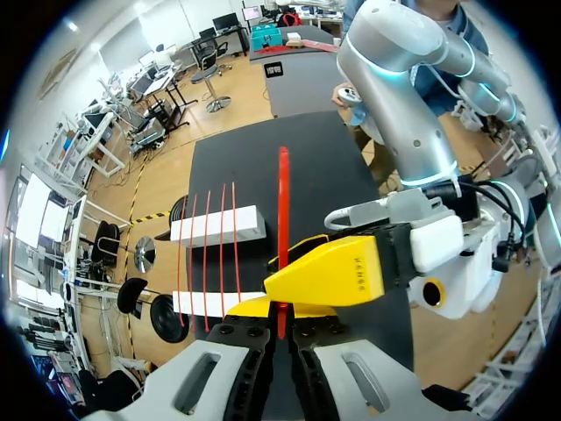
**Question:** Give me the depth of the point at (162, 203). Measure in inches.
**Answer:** 64.6 in

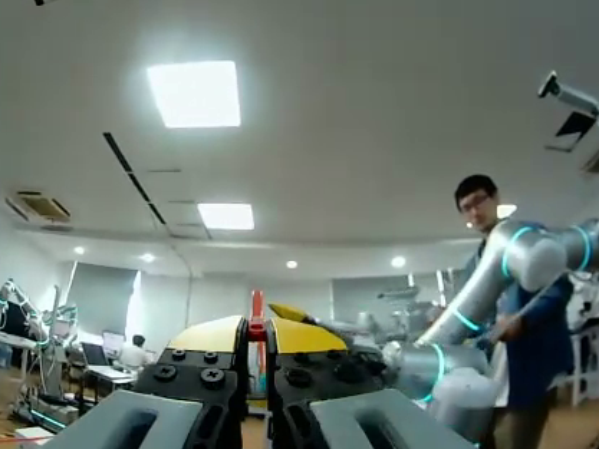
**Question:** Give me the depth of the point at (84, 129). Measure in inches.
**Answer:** 78.6 in

